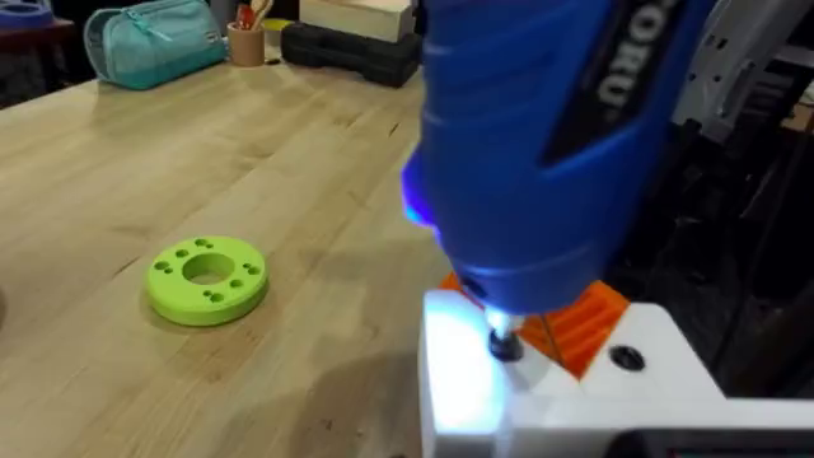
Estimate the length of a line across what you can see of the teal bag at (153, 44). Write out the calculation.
True size ≈ 19.9 cm
Edge pixels: (87, 55), (221, 33)
Size in pixels = √((221 - 87)² + (55 - 33)²) = 136 px
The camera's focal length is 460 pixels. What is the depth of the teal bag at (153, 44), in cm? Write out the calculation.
Distance from the camera = focal length × true size / size in pixels = 460 × 19.9 / 136 = 67.3 cm
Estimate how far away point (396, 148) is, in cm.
62.1
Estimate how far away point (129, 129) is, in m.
0.553
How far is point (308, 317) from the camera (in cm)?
35.9
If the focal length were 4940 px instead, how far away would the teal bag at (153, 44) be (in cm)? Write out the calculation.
Distance from the camera = focal length × true size / size in pixels = 4940 × 19.9 / 136 = 722.8 cm
